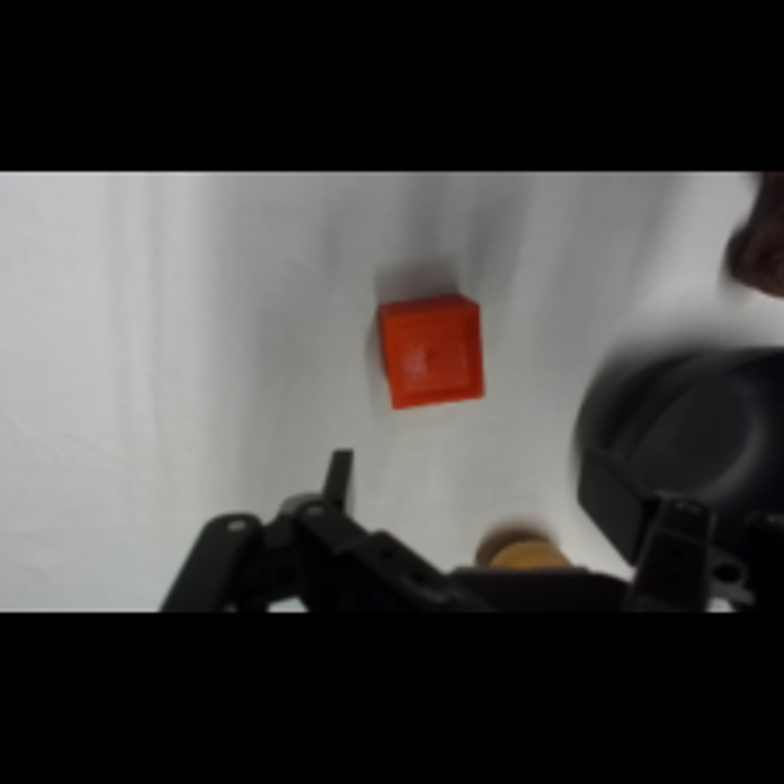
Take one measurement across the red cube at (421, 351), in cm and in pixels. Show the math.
Actual span ≈ 5.8 cm
Endpoints: (382, 356), (482, 344)
Span in pixels = √((482 - 382)² + (356 - 344)²) = 101 px
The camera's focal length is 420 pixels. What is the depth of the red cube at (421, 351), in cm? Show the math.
Distance = focal length × actual span / span in pixels = 420 × 5.8 / 101 = 24.1 cm
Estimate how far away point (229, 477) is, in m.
0.319
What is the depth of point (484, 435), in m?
0.316
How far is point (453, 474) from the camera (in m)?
0.325
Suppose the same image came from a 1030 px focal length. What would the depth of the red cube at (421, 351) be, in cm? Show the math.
Distance = focal length × actual span / span in pixels = 1030 × 5.8 / 101 = 59.1 cm
